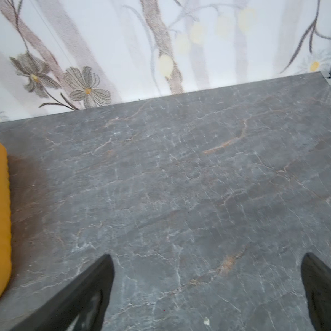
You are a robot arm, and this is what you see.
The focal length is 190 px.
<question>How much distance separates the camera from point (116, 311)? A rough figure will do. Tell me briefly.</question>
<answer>That's 234 mm.</answer>
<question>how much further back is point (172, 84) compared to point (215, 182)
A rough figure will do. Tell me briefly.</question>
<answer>Estimated 181 mm.</answer>
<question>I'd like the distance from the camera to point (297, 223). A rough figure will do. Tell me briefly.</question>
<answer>Close to 211 mm.</answer>
